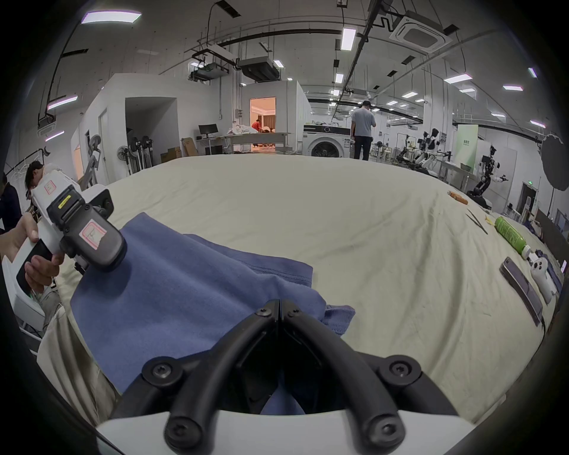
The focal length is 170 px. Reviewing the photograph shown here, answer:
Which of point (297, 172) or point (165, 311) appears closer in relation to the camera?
point (165, 311)

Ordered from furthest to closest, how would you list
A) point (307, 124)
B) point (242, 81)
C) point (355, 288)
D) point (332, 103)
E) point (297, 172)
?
point (332, 103)
point (242, 81)
point (307, 124)
point (297, 172)
point (355, 288)

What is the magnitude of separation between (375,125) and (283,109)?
13.804 ft

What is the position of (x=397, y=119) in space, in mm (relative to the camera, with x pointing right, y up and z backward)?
(5243, 5056, -5588)

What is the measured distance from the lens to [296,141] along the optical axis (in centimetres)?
621.6

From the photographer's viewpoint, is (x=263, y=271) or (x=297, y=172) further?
(x=297, y=172)

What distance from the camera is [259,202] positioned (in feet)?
1.044

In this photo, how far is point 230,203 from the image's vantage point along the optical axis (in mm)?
315

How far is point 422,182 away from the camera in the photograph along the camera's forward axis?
55.9cm

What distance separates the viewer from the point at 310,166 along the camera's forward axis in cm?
63.2

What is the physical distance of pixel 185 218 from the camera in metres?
0.270

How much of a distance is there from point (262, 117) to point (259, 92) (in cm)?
115.6

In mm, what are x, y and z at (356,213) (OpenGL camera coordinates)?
(128, 26, -282)

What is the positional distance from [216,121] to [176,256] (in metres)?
7.378

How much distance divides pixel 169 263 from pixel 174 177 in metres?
0.498

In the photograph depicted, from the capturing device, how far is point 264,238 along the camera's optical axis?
219 mm

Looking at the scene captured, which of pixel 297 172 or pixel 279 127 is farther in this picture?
pixel 279 127

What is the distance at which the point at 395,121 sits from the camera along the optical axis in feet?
18.599

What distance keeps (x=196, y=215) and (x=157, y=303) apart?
6.66 inches

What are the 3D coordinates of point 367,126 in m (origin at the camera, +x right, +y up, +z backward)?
(1.739, 2.141, -2.855)

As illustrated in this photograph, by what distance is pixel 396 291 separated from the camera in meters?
0.140

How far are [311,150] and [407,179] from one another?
5.092 feet

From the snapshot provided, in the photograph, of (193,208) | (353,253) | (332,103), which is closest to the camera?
(353,253)
